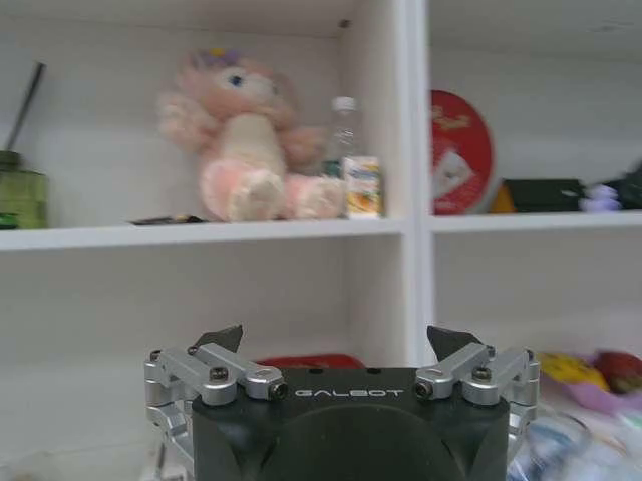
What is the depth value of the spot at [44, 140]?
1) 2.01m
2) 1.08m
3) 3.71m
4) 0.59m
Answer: 4
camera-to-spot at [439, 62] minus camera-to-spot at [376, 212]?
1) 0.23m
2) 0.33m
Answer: 1
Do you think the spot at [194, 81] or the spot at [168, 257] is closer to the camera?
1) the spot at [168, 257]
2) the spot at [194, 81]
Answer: 2
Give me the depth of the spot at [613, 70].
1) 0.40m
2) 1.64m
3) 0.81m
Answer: 3
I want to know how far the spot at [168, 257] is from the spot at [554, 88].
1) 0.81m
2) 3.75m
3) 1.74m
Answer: 1
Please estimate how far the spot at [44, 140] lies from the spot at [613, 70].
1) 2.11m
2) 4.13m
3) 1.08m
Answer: 3
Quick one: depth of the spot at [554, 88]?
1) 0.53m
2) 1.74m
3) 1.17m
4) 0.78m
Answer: 4
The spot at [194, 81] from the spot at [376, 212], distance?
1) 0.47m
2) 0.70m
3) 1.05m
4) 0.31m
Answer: 4
